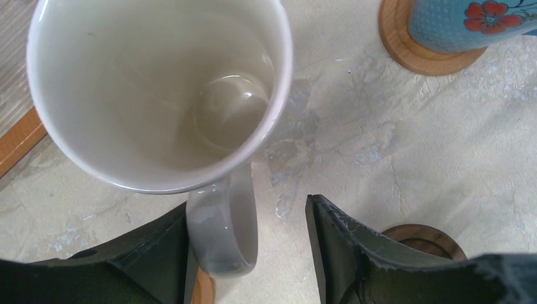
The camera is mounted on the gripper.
Looking at the image, how far left or right of the fingertips is the wooden coaster at (420, 237)?
It's 124 millimeters to the right.

How far does the wooden coaster at (420, 237) lie from the point of view of this shot?
Its depth is about 213 millimeters.

